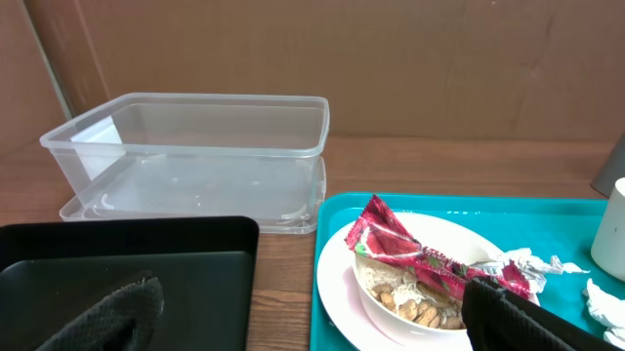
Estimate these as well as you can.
Query: Which is more close to camera, the surface at (18, 317) or the surface at (135, 330)?
Result: the surface at (135, 330)
Query: Given the surface at (40, 225) and the surface at (396, 331), return the one farther from the camera.
Result: the surface at (40, 225)
Query: How far into the scene is the surface at (253, 223), counting from the camera?
Result: roughly 320 mm
Query: Say whether the surface at (386, 95) sits closer to the lens than the surface at (577, 292) does.
Result: nope
Query: distance from the surface at (577, 292) to the surface at (386, 95)?
Result: roughly 399 mm
Query: what is distance between the surface at (396, 331) and the surface at (253, 223)
Result: roughly 165 mm
